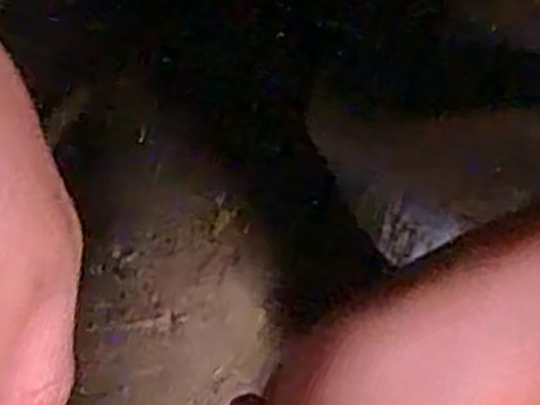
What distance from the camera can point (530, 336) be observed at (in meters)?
0.182

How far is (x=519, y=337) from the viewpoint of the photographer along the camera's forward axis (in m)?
0.183

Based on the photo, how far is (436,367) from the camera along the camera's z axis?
0.184 m

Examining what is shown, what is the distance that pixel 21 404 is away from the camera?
0.196 meters

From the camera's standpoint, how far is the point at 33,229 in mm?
176

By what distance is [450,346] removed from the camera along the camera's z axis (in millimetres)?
183
